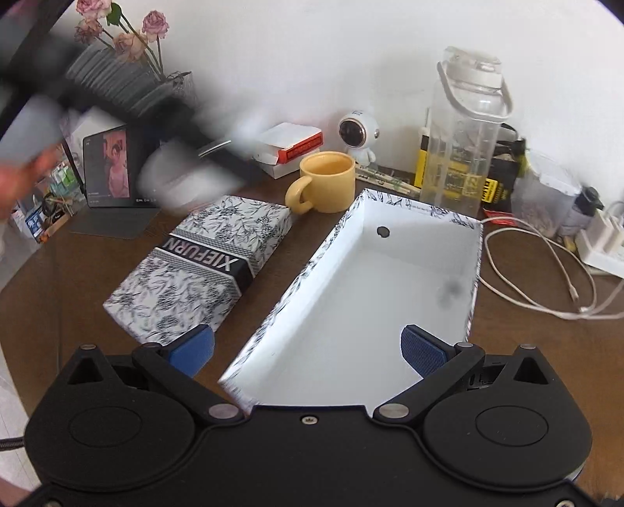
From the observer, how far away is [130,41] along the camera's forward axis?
15.39 inches

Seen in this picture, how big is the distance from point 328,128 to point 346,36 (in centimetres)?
21.2

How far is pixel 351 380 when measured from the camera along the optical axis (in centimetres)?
27.4

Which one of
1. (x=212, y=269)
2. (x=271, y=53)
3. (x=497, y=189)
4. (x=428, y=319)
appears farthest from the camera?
(x=271, y=53)

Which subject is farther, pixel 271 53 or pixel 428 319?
pixel 271 53

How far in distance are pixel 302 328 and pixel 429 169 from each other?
30.5cm

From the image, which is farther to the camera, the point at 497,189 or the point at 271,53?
the point at 271,53

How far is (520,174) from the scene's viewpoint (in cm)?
38.7

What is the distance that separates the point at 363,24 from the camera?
40.0 cm

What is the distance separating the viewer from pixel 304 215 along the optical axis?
0.476 meters

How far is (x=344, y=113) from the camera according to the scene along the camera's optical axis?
0.550m

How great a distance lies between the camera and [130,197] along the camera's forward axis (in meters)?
0.544

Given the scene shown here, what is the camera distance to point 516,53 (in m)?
0.299

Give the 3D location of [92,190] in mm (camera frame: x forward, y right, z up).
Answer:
(563, -537, 163)

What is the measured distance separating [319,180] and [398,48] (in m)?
0.298

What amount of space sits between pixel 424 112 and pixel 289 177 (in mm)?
300

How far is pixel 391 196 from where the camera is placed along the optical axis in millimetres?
330

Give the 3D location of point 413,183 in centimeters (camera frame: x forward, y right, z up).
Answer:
(53.1, 20.5, 14.1)

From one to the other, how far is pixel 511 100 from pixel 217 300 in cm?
44.2

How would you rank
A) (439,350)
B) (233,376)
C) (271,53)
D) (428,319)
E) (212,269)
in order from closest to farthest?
(439,350)
(233,376)
(428,319)
(212,269)
(271,53)

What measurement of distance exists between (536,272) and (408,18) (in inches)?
18.59

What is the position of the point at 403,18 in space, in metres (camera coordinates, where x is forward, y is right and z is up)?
(0.360, 0.166, 0.414)
